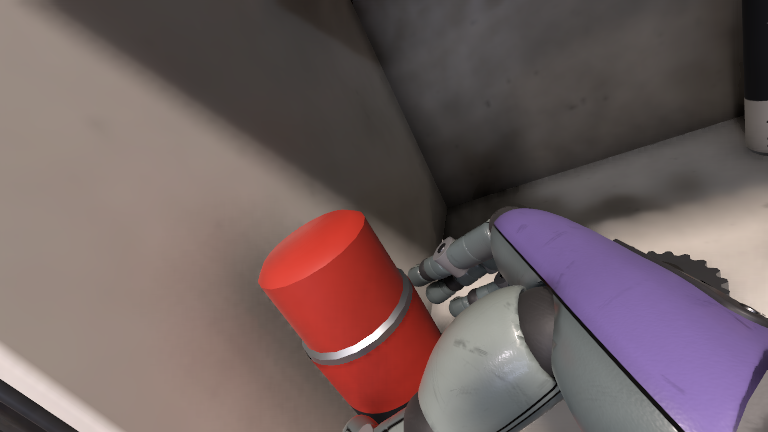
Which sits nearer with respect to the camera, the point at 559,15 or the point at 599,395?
the point at 599,395

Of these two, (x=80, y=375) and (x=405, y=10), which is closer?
(x=80, y=375)

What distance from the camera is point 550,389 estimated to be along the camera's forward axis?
0.230 ft

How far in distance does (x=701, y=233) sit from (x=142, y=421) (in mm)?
416

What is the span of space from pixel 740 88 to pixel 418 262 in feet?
1.471

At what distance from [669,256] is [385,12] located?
431 mm

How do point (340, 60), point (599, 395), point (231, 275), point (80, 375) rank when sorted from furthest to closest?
point (340, 60) > point (231, 275) > point (80, 375) > point (599, 395)

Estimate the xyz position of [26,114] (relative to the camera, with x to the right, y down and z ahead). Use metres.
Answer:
(-0.124, -0.035, 0.108)

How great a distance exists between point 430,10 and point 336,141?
0.874ft

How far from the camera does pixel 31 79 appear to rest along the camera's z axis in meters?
0.111

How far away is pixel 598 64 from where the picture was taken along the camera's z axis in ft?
1.318

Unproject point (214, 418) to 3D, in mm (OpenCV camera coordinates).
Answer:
(-72, 86, 131)

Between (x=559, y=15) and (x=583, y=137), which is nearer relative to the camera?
(x=559, y=15)

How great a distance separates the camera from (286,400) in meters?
0.164

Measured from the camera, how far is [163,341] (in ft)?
0.405

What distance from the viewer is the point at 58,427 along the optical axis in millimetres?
417

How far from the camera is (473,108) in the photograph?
46.7cm

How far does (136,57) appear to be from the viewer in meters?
0.147

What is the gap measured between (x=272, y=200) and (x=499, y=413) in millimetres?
167

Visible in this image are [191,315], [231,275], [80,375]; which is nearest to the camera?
[80,375]

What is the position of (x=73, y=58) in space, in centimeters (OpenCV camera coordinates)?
(-12.5, -6.3, 12.5)

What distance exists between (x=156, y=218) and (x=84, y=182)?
2.6 cm

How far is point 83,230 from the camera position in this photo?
11.2 cm
